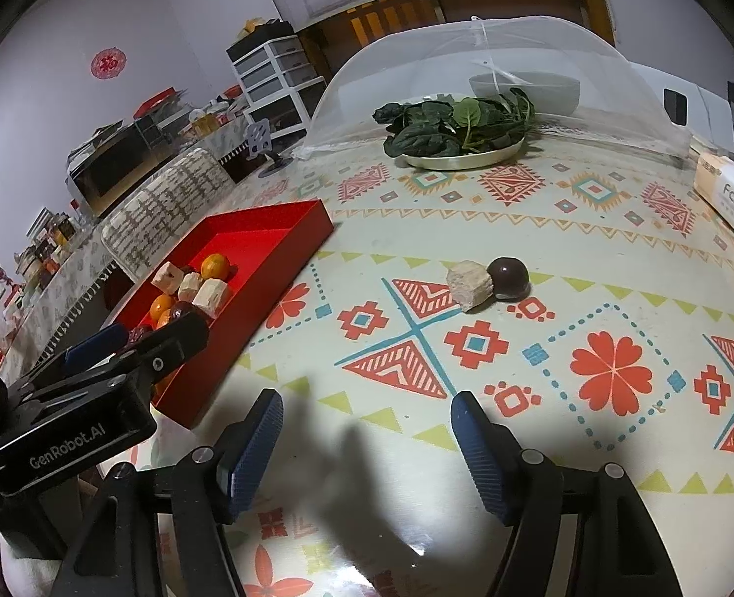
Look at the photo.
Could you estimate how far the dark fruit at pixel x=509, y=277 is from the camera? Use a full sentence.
From the look of it, the dark fruit at pixel x=509, y=277 is 163 mm from the camera.
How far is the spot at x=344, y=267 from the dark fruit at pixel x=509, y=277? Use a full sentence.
The distance from the spot at x=344, y=267 to the dark fruit at pixel x=509, y=277 is 138 mm.
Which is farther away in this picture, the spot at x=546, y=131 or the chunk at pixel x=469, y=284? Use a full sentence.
Of the spot at x=546, y=131 and the chunk at pixel x=469, y=284, the more remote from the camera is the spot at x=546, y=131.
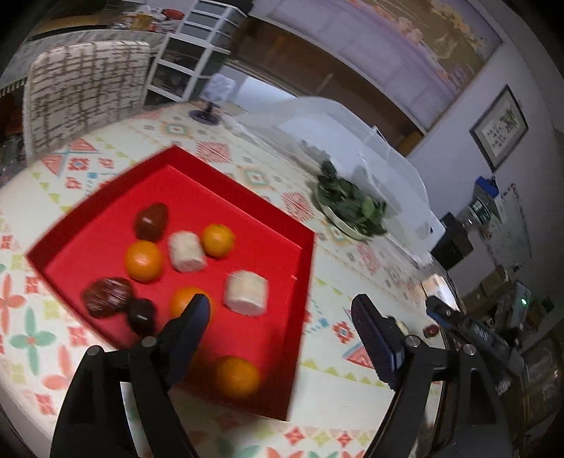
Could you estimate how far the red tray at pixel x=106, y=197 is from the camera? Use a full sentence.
From the look of it, the red tray at pixel x=106, y=197 is 161 mm from the camera.
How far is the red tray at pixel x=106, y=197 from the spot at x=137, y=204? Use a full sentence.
The distance from the red tray at pixel x=106, y=197 to the spot at x=137, y=204 is 41 mm.
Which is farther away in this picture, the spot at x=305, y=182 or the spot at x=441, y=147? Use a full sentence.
Of the spot at x=305, y=182 and the spot at x=441, y=147, the more remote from the camera is the spot at x=441, y=147.
